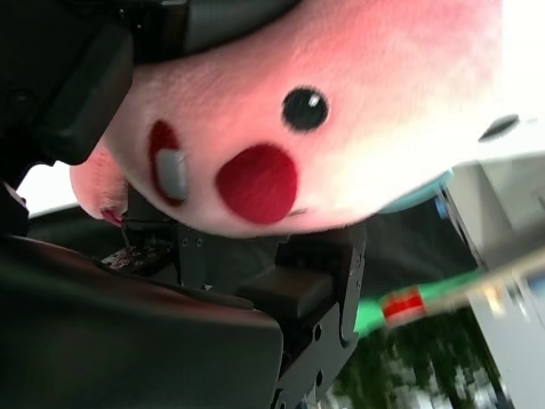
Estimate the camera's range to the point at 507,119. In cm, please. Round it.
It's about 52 centimeters away.
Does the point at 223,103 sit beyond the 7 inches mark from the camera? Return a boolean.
false
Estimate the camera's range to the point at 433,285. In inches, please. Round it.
Close to 37 inches.
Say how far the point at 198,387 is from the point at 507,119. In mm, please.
Roughly 546 millimeters.
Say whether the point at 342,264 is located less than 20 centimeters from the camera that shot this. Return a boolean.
true
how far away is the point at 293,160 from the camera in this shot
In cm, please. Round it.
It's 8 centimeters away.
